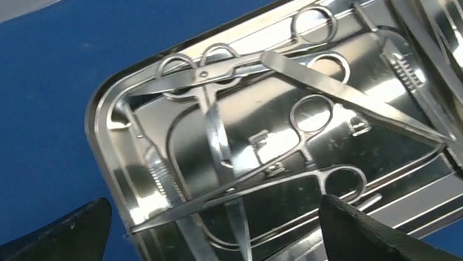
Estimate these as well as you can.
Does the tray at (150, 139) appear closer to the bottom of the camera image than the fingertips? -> no
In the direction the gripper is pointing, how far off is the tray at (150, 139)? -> 6.6 centimeters
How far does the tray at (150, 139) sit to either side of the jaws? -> left 4.3 centimeters
